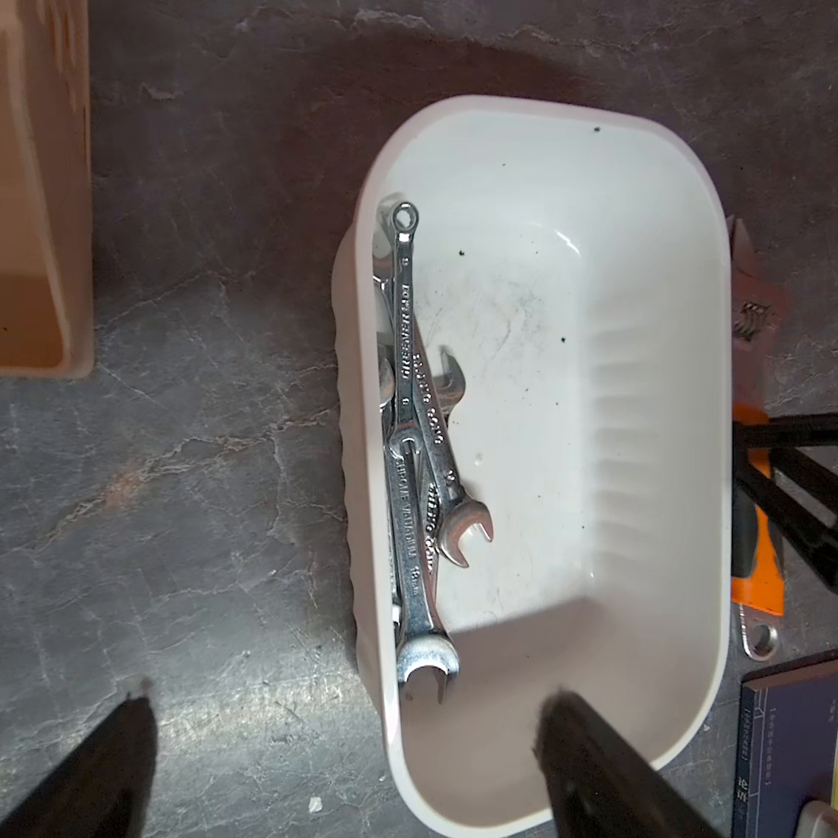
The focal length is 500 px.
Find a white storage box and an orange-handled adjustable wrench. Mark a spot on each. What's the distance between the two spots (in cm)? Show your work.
White storage box: pixel (566, 383), depth ≈ 26.0 cm
Orange-handled adjustable wrench: pixel (754, 590), depth ≈ 25.5 cm
Offset across the image ≈ 13.8 cm
Depth offset = 26.0 - 25.5 = 0.5 cm
Straight-line distance = sqrt(offset across the image^2 + depth offset^2) = sqrt(13.8^2 + 0.5^2) = 13.8 cm
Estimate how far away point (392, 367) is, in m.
0.222
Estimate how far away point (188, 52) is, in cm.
19.3
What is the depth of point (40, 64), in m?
0.116
